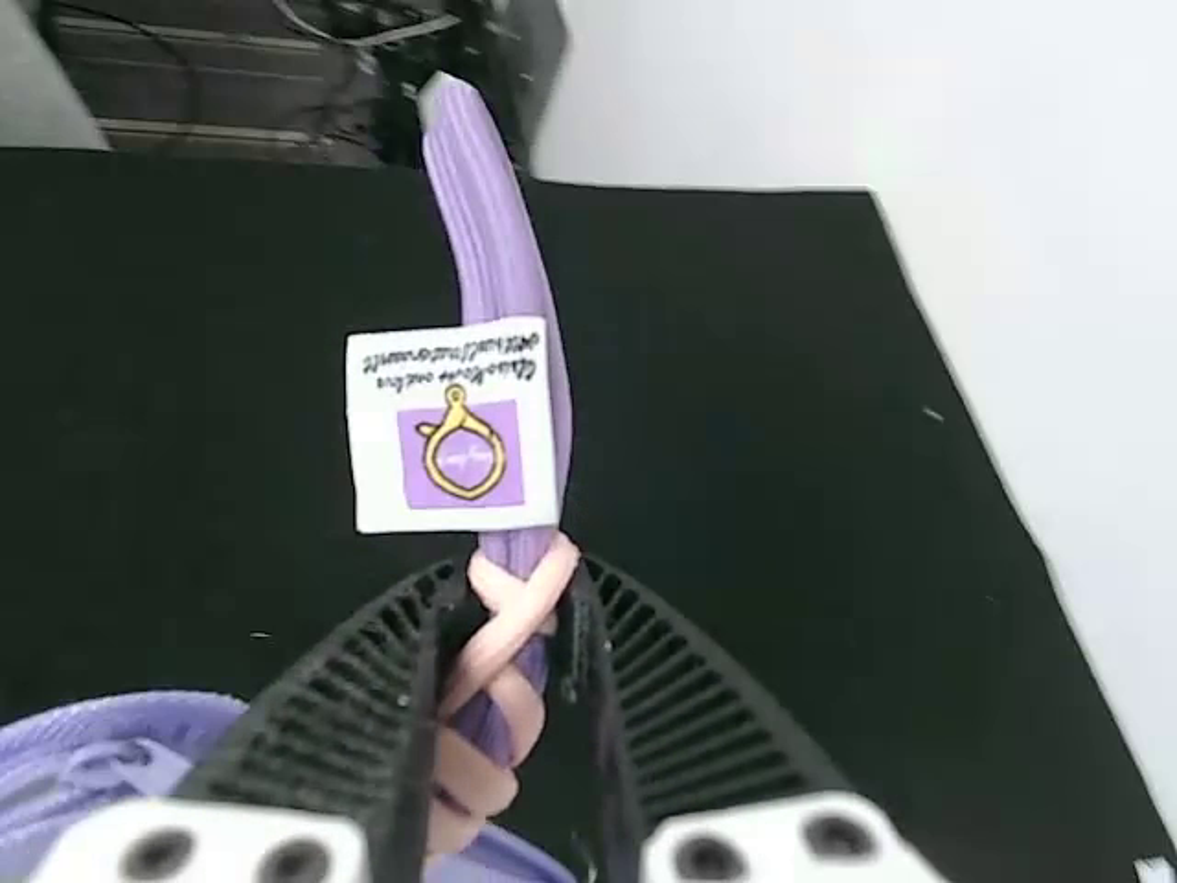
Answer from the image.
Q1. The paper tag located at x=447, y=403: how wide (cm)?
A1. 3.0 cm

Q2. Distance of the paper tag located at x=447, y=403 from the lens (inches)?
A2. 4.8 in

